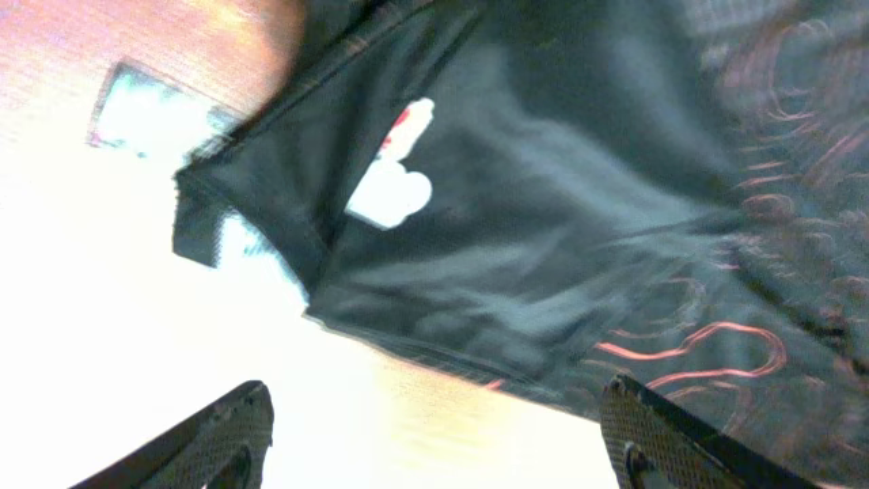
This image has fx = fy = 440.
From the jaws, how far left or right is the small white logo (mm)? Left: 20 millimetres.
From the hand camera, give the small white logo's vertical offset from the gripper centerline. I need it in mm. Up: 7 millimetres.
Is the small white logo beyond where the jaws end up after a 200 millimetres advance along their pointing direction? Nope.
